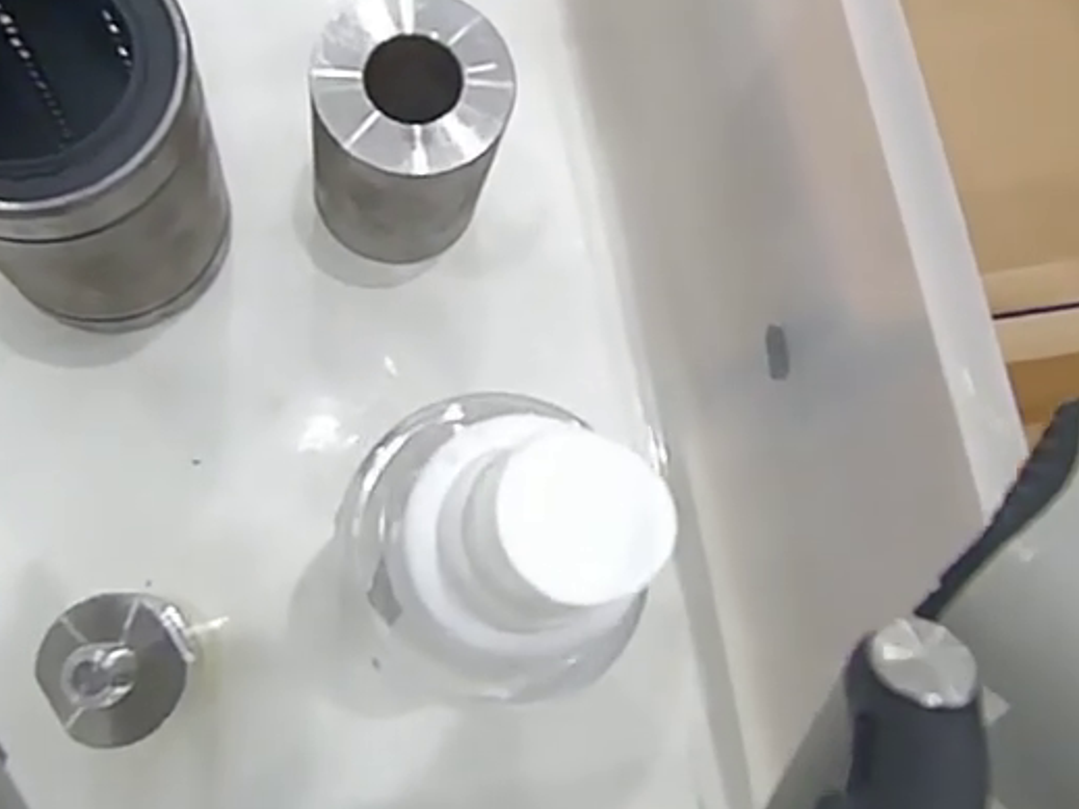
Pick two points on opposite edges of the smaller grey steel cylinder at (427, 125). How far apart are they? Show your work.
True size: about 3.5 cm
Edge pixels: (312, 125), (506, 125)
Size in the image = 506 - 312 = 194 px
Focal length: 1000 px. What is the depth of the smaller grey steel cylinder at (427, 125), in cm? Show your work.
Distance = focal length * true size / size in the image = 1000 * 3.5 / 194 = 18.0 cm
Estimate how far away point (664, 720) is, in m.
0.213
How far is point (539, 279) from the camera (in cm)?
23.1
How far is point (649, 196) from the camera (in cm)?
22.5
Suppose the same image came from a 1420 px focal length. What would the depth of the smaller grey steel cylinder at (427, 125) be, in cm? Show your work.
Distance = focal length * true size / size in the image = 1420 * 3.5 / 194 = 25.6 cm
